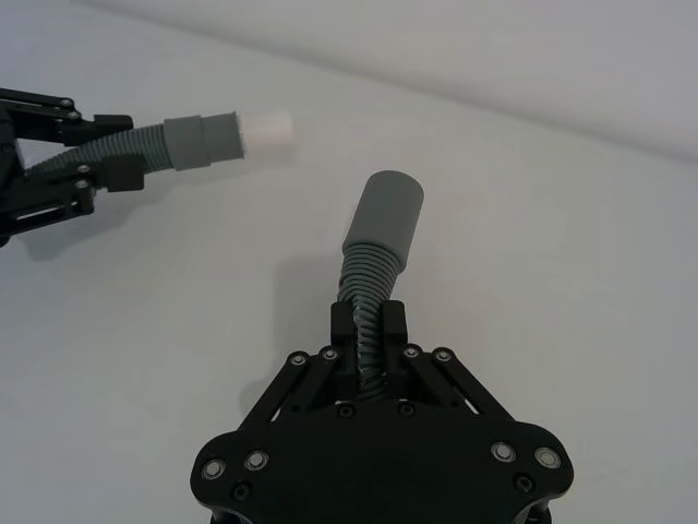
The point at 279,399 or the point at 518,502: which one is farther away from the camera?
The point at 279,399
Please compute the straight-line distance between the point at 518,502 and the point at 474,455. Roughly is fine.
13mm
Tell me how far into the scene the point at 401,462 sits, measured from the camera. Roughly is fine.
102mm
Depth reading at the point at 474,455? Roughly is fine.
103mm
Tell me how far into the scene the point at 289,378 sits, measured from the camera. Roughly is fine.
138mm
